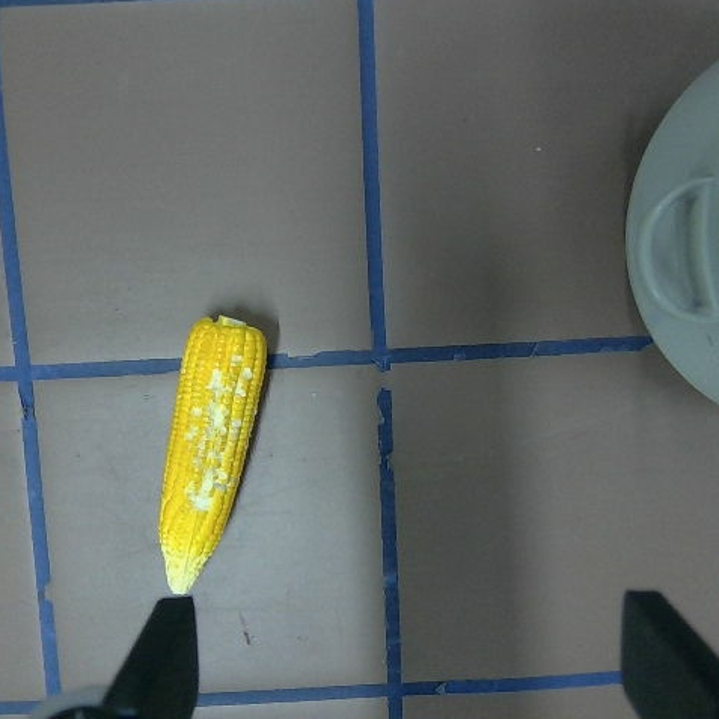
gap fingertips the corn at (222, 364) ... 28 cm
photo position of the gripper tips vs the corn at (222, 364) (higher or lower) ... lower
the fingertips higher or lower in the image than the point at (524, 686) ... higher
